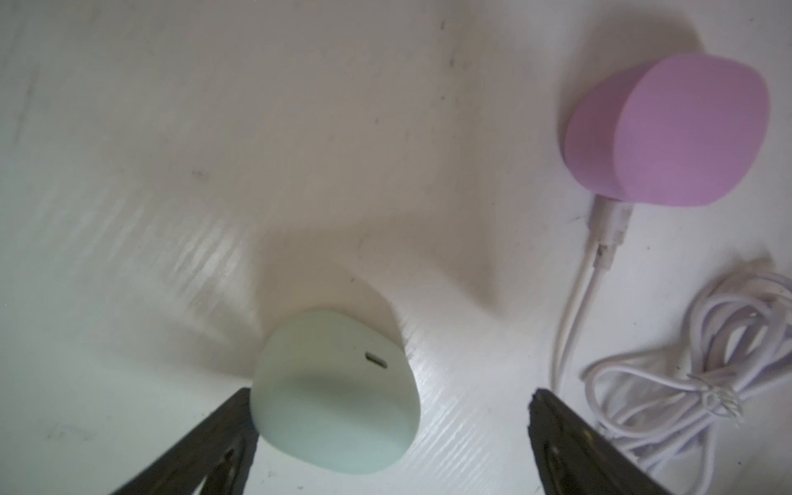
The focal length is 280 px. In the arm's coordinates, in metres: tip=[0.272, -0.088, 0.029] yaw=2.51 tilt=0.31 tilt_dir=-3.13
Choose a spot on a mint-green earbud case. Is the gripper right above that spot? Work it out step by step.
Mint-green earbud case: at (333, 394)
Where the gripper would land: (394, 402)
Error right in the picture ≈ -0.021 m
Error up in the picture ≈ 0.015 m
Picture right, in the arm's axes = (cos(yaw), sin(yaw)) = (cos(2.51), sin(2.51)) = (-0.807, 0.590)
Picture up, in the arm's axes = (-sin(yaw), cos(yaw)) = (-0.590, -0.807)
Move = error right · picture right + error up · picture up = -0.021 · (-0.807, 0.590) + 0.015 · (-0.590, -0.807) = (0.008, -0.024) m
Goal = tip + move = (0.272, -0.088) + (0.008, -0.024) = (0.280, -0.112) m
Length of the move = √(0.008² + (-0.024)²) = 0.025 m
Lined up (within 0.02 m)? 0.025 ≥ 0.02, so no
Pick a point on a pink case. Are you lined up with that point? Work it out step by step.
Pink case: at (668, 132)
Where the gripper would land: (394, 402)
Error right in the picture ≈ 0.081 m
Error up in the picture ≈ 0.082 m
Picture right, in the arm's axes = (cos(yaw), sin(yaw)) = (cos(2.51), sin(2.51)) = (-0.807, 0.590)
Picture up, in the arm's axes = (-sin(yaw), cos(yaw)) = (-0.590, -0.807)
Move = error right · picture right + error up · picture up = 0.081 · (-0.807, 0.590) + 0.082 · (-0.590, -0.807) = (-0.114, -0.018) m
Goal = tip + move = (0.272, -0.088) + (-0.114, -0.018) = (0.158, -0.106) m
Length of the move = √((-0.114)² + (-0.018)²) = 0.115 m
Lined up (within 0.02 m)? 0.115 ≥ 0.02, so no
